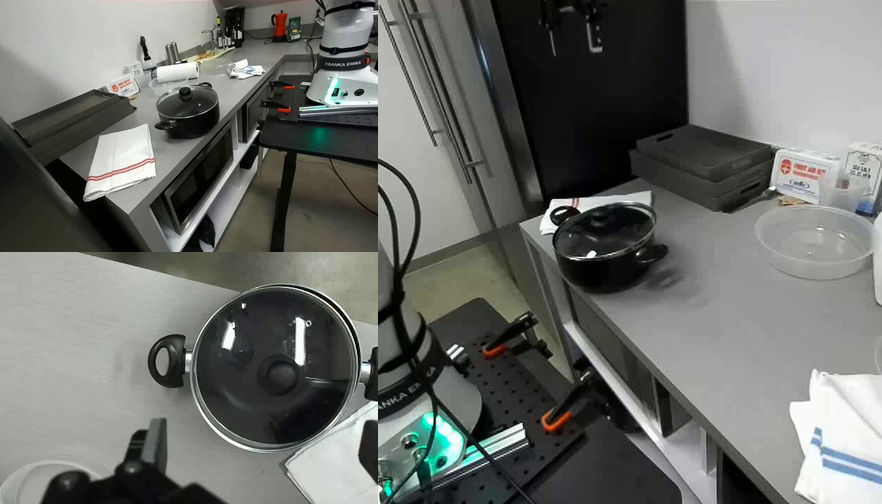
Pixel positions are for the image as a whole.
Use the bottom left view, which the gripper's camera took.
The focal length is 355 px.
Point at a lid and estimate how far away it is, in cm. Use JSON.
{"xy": [243, 405], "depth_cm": 61.6}
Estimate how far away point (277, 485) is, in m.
0.69
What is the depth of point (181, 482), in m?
0.70
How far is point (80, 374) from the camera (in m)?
0.66
